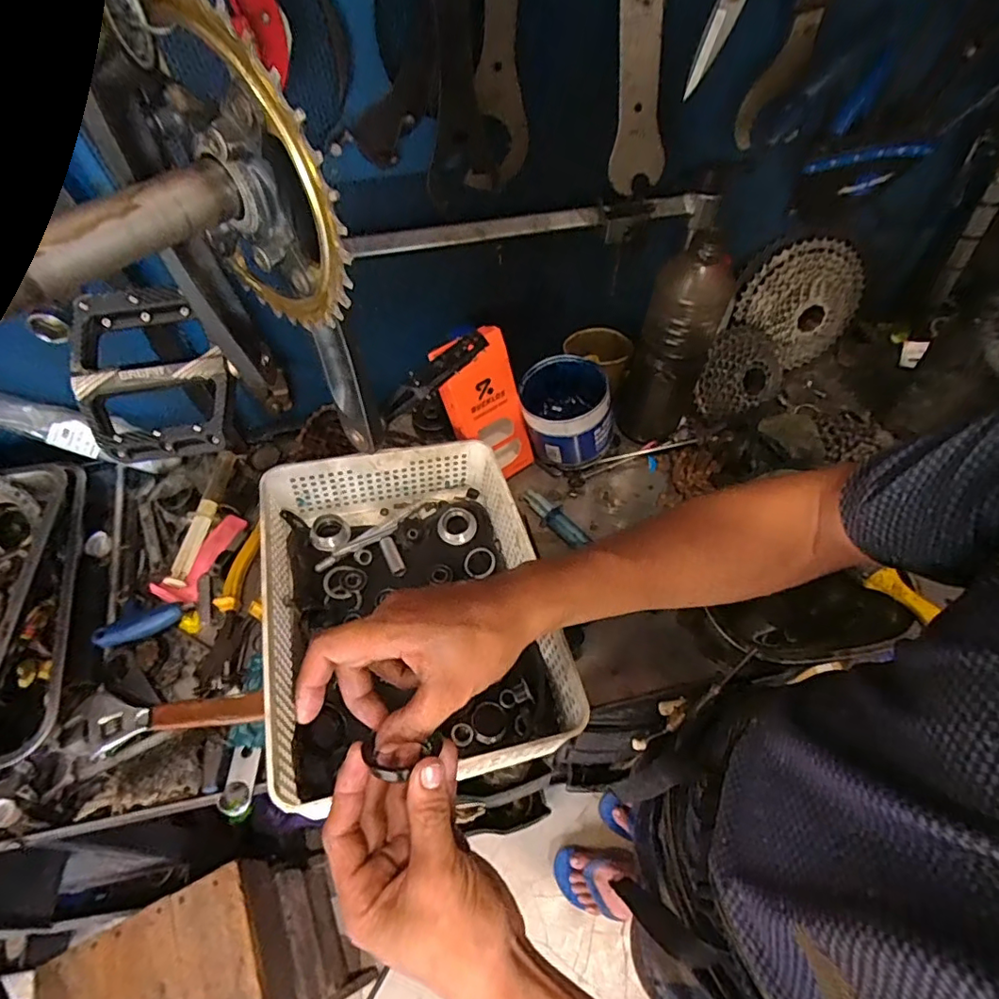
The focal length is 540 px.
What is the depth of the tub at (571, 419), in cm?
66.7
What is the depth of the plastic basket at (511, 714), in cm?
53.1
